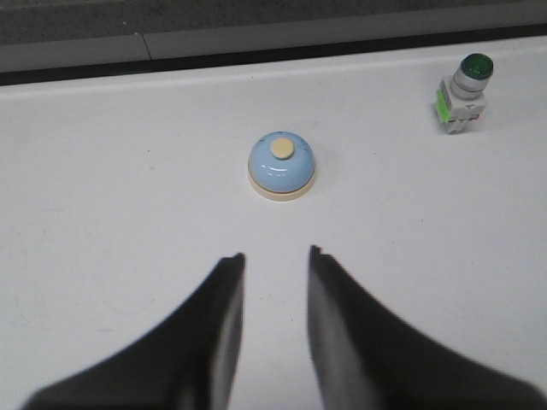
Which sits in front relative to the camera, pixel (345, 30) or pixel (367, 353)? -> pixel (367, 353)
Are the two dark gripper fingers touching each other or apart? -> The gripper fingers are apart, with a gap between them.
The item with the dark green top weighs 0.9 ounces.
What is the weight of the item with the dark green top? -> 0.9 ounces
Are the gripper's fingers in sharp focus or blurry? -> The gripper's fingers are blurry.
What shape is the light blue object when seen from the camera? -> Round, like a dome
How far back from the lens is the spot at (281, 166)? A rough figure will do. Spell it out. -> thirty-six centimetres
